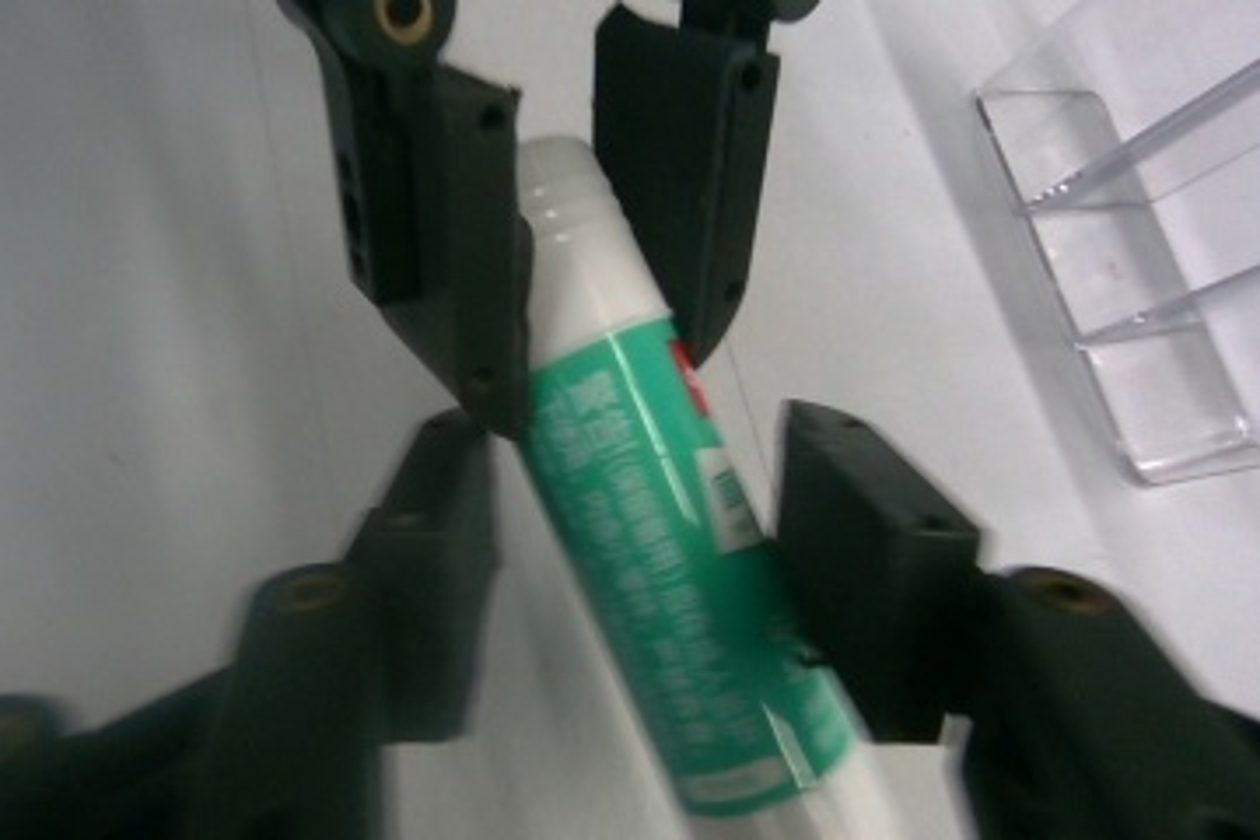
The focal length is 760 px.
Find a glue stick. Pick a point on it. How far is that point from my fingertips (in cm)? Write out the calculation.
Where the fingertips would meet: at (629, 463), depth ≈ 11.2 cm
Glue stick: at (743, 708), depth ≈ 8.5 cm
Forward = object depth - fingertip depth = 8.5 - 11.2 = -2.7 cm
Right of the fingertips ≈ 1.1 cm
Down from the fingertips ≈ 2.6 cm
Straight-line distance = √(forward² + right² + down²) = √((-2.7)² + 1.1² + 2.6²) = 3.9 cm
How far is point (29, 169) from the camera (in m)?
0.14
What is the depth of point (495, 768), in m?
0.14
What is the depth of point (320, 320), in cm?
14.9
